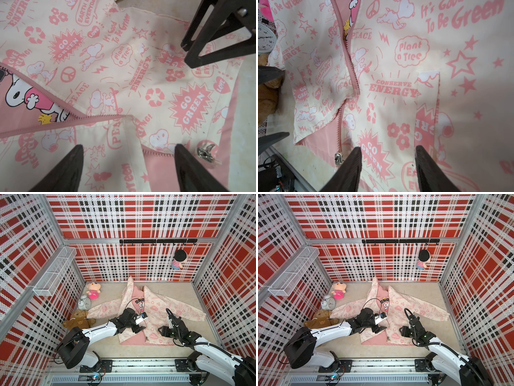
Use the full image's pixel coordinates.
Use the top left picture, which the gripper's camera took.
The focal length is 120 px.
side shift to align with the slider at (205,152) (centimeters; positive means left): -10
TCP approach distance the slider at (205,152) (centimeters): 4
